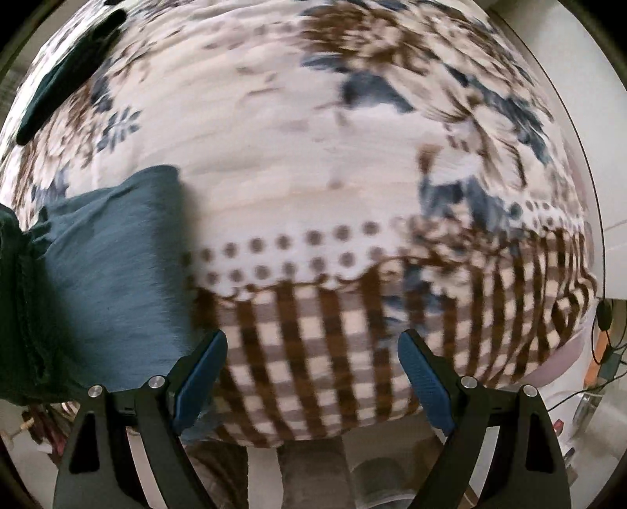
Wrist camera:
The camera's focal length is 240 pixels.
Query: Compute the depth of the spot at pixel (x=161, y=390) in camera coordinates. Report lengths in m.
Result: Close to 0.063 m.
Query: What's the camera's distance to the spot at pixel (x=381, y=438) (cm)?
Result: 58.0 cm, roughly.
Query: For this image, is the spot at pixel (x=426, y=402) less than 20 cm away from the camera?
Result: Yes
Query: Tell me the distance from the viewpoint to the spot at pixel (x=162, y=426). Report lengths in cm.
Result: Somewhere near 4.7 cm.
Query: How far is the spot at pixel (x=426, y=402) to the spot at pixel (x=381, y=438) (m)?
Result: ~0.713 m
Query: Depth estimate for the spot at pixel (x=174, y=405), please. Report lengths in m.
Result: Roughly 0.060 m.
